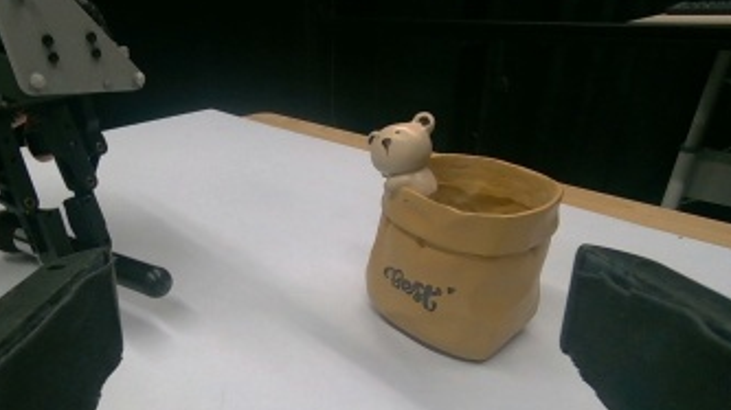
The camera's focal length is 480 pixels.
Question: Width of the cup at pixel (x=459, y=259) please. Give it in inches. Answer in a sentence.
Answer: The estimated width of the cup at pixel (x=459, y=259) is 2.9 inches.

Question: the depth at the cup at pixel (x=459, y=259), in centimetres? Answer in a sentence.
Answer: The distance from the camera to the cup at pixel (x=459, y=259) is 20.1 centimetres.

